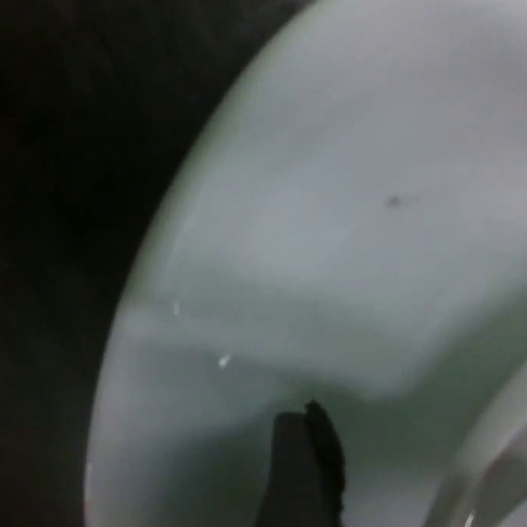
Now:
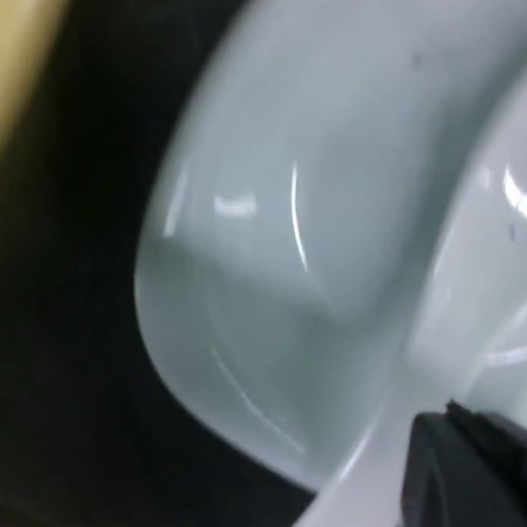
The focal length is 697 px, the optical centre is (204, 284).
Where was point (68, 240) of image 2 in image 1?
[29, 444]
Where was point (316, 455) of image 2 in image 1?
out of view
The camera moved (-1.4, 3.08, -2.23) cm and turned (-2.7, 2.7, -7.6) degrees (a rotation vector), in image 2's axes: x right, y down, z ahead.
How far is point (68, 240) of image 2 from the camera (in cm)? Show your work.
Same point in image 1: (29, 444)
Lens distortion: small
Corrected for the turn = (29, 444) rotated by (2.7, -2.7, 7.6) degrees = (-22, 385)
Disparity in y = 385 - 240 = 145 px
Pixels from centre = 385 - 284 = 101 px
Depth = (focal length * move down - pixels from centre * move ahead) / disparity = (697 * 3.08 - 101 * (-2.23)) / 145 = (2146.76 - (-225.23)) / 145 = 2371.99 / 145 = 16.4 cm
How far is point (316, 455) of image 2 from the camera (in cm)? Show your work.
Same point in image 1: out of view, so can't triangulate
Depth ~ 15.4 cm
